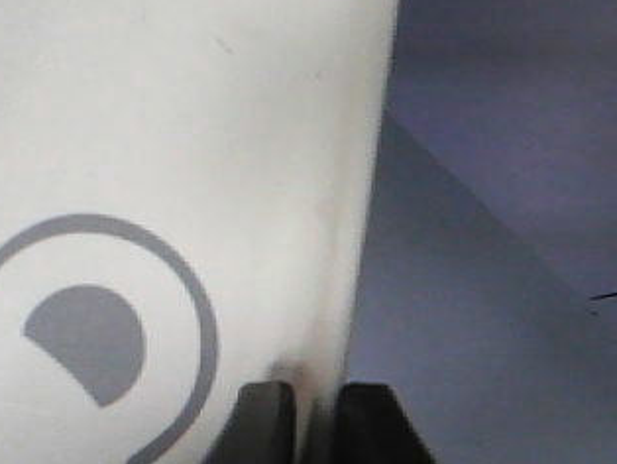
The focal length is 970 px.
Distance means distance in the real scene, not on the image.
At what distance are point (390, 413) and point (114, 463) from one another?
0.170ft

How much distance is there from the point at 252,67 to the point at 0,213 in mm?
44

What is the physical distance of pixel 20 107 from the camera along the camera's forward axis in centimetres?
15.0

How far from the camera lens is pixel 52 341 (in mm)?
144

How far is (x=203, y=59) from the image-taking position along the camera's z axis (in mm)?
149

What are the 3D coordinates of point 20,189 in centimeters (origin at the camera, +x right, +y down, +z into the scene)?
(-4.4, -0.6, 14.9)

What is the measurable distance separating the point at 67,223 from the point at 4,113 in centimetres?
2.0

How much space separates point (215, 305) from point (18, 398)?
3.2 cm

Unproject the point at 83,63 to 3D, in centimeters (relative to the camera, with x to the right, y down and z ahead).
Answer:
(-3.5, -2.6, 15.0)

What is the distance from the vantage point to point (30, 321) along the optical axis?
14.5 centimetres

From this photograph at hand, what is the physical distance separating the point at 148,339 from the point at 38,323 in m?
0.017

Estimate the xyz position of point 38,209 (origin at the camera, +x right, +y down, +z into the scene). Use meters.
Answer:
(-0.041, -0.003, 0.148)

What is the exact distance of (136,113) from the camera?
14.9 cm

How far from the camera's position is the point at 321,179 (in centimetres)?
14.2

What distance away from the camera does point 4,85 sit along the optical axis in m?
0.150

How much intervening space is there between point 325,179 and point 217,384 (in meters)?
0.033

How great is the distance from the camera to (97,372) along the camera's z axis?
143 millimetres

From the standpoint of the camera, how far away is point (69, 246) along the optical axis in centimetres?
14.7
